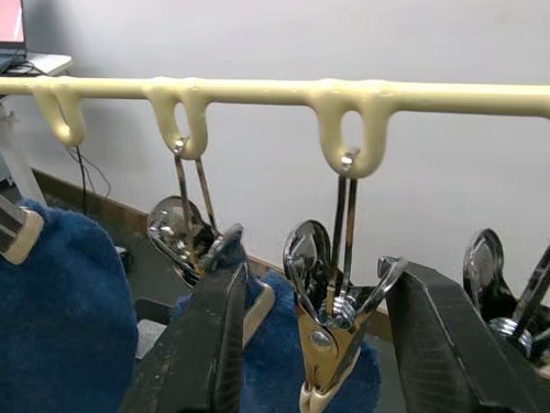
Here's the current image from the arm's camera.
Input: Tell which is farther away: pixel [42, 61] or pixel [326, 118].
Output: Pixel [42, 61].
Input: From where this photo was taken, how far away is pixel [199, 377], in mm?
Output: 62 mm.
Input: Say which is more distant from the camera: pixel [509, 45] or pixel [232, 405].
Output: Pixel [509, 45].
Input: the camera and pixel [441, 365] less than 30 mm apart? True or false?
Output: False.
